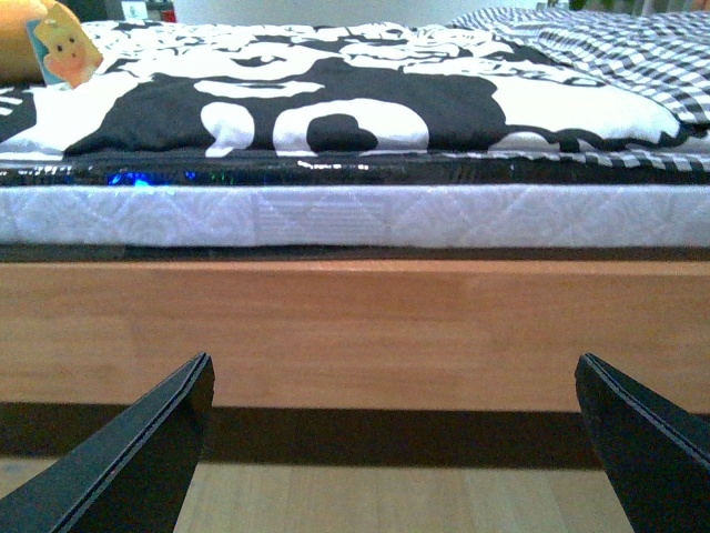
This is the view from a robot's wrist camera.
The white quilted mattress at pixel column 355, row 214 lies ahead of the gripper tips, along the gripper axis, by two hundred fifty-three millimetres.
